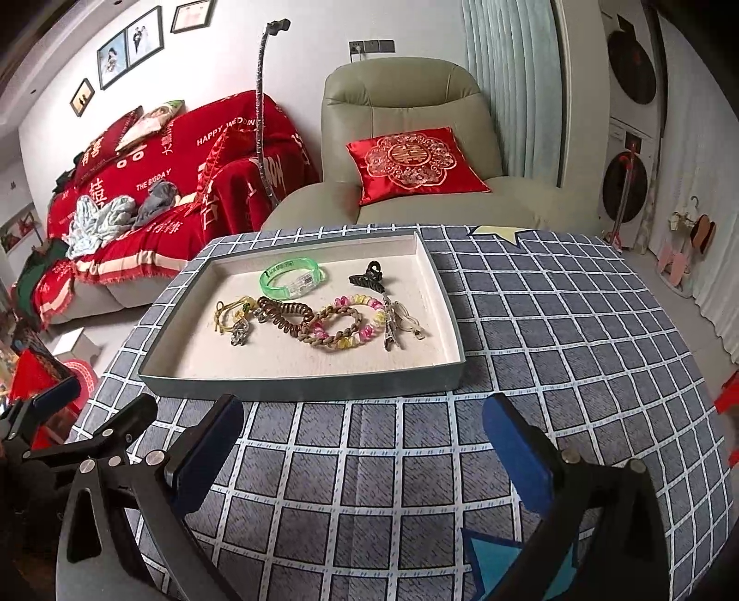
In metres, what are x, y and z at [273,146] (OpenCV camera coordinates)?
(-0.411, -0.788, 1.113)

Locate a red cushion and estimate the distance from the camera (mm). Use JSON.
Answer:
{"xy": [411, 162], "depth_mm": 810}

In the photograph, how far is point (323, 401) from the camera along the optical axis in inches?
8.49

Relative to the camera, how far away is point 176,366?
25.1 cm

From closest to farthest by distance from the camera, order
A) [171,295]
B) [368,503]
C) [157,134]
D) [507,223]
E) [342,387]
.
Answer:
[368,503]
[342,387]
[171,295]
[507,223]
[157,134]

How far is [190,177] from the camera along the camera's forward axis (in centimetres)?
122.6

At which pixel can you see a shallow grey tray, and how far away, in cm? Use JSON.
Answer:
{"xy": [300, 385], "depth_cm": 19.7}

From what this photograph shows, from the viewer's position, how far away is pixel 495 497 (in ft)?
0.464

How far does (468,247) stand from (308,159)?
133.8 centimetres

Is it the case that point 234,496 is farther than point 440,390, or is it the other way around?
point 440,390

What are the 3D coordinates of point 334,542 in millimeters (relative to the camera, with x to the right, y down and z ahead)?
(-17, 139, 133)

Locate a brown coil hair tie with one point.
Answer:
[284,315]

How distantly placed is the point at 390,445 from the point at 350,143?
1105 millimetres

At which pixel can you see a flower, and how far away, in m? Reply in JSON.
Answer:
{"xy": [231, 312], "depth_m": 0.306}

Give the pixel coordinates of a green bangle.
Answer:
[292, 279]

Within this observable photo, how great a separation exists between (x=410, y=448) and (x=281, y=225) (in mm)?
619

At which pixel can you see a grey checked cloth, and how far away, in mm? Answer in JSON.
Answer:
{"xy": [554, 333], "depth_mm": 236}

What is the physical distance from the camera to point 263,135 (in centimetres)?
113.8

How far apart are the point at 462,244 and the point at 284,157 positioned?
1085 millimetres

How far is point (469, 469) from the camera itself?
16.1 centimetres

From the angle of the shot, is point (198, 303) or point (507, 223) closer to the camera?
point (198, 303)

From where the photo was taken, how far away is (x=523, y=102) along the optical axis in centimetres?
76.6

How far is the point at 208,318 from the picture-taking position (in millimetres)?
304
